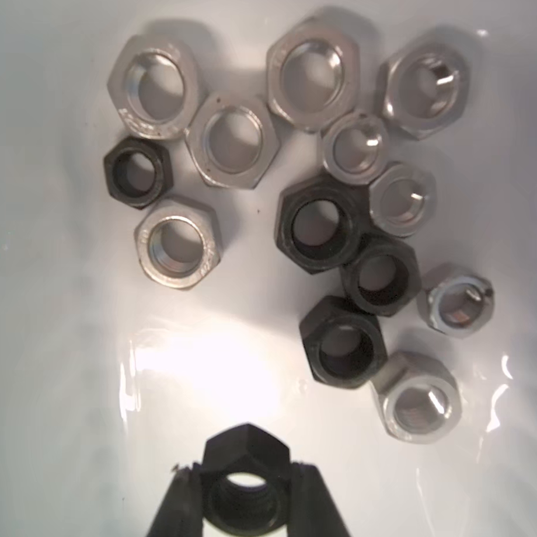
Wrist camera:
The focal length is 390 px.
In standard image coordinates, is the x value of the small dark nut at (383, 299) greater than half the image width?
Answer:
Yes
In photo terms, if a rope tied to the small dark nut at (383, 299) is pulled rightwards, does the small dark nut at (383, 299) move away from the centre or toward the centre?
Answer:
Away from the centre
